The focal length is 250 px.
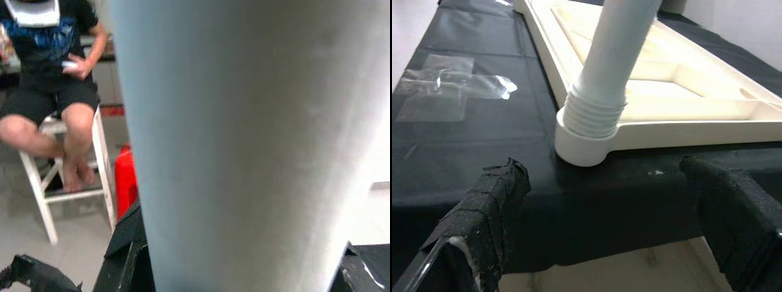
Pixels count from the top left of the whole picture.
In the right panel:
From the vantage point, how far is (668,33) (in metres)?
0.60

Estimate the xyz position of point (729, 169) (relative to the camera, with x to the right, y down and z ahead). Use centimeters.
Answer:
(4.6, 0.8, 8.1)

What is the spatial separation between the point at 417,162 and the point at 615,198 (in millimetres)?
164

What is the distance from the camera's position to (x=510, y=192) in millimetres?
83

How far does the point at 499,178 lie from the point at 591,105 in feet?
0.40

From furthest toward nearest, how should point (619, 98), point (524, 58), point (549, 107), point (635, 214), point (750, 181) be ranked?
point (524, 58) > point (549, 107) > point (635, 214) > point (619, 98) > point (750, 181)

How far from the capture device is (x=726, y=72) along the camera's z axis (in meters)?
0.47

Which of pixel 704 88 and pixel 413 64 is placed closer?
pixel 413 64

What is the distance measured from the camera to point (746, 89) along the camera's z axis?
42.7cm

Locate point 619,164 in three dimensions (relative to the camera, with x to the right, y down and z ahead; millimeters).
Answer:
(30, 18, 247)

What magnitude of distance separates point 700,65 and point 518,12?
1.343 feet

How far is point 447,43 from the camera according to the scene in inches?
14.54

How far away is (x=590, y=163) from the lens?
22.9cm

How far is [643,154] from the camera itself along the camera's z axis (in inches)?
10.58

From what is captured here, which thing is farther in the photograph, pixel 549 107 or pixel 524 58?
pixel 524 58

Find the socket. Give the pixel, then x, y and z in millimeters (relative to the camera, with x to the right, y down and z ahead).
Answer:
(582, 150), at (-6, 3, 218)

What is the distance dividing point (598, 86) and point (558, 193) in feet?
0.30

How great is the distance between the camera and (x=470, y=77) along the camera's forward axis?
1.024ft
